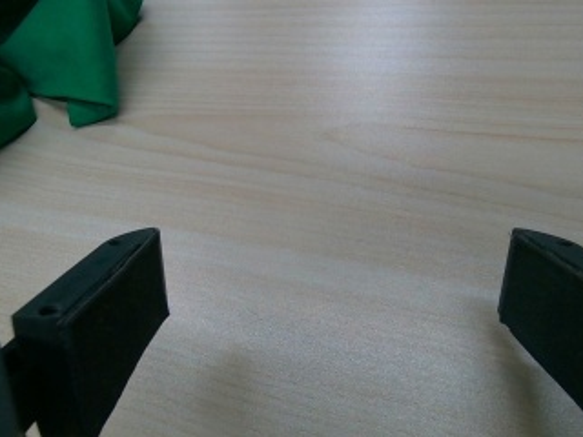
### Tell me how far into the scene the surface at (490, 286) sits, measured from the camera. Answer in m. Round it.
I'd estimate 0.11 m.

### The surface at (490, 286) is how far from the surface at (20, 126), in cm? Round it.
That's roughly 21 cm.

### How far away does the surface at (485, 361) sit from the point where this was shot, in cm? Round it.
Somewhere near 10 cm.

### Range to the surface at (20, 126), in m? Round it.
Looks like 0.18 m.

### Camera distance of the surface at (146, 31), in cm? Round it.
About 22 cm from the camera.

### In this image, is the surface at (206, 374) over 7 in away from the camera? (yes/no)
no

